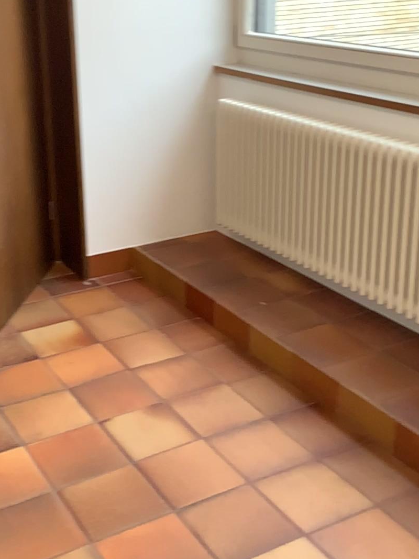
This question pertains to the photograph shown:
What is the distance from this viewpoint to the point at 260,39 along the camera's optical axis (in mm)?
3683

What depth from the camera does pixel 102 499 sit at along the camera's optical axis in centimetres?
239

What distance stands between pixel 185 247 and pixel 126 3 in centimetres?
115

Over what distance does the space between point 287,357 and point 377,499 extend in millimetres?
678

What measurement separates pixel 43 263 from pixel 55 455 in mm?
1490

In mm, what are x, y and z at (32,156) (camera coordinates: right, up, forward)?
(-817, 562, 3761)

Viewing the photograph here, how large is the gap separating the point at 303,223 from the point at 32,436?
1366 millimetres

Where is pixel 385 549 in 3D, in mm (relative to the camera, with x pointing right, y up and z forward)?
(446, -683, 2224)

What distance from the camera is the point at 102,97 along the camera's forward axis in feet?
11.8

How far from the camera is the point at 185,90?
12.6ft

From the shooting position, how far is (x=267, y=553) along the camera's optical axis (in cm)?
220

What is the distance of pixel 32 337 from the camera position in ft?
10.9

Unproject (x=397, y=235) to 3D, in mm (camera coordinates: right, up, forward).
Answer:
(646, 153, 2909)

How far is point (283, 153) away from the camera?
3.37 m

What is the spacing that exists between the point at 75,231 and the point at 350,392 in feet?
5.24

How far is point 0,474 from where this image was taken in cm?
248

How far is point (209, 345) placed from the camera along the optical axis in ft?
10.8
